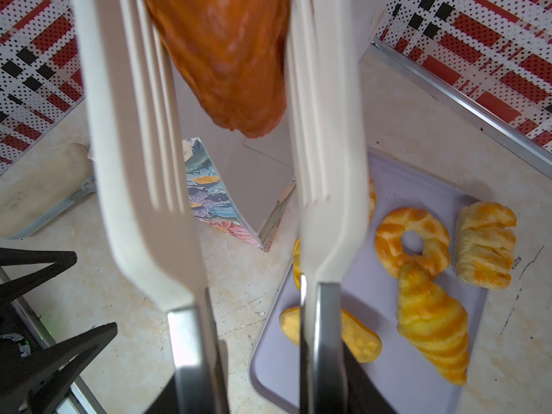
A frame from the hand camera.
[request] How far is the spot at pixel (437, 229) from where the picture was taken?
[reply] approx. 0.35 meters
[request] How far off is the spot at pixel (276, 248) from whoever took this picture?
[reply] approx. 0.37 meters
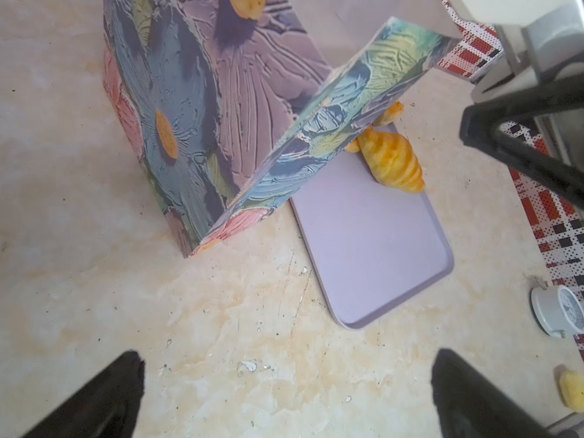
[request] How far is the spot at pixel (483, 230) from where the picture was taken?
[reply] approx. 0.59 meters
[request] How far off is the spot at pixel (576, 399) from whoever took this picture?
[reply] approx. 0.52 meters
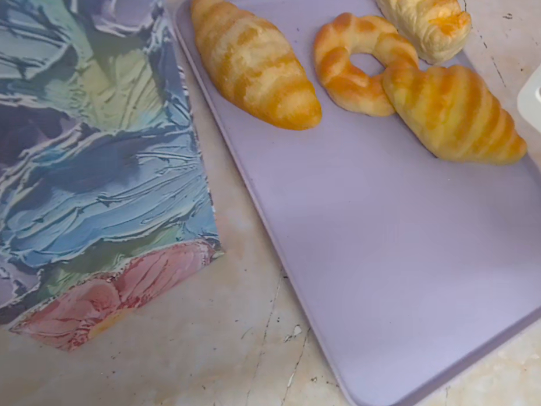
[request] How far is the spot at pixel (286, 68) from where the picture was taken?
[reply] approx. 0.34 meters
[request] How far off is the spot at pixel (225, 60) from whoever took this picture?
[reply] approx. 0.34 meters
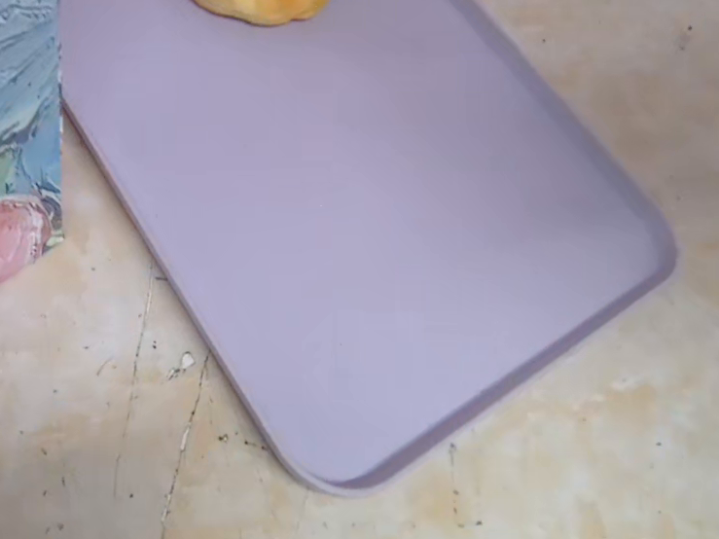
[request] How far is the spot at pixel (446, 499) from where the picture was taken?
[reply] approx. 0.29 meters
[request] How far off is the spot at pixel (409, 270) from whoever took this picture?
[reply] approx. 0.34 meters
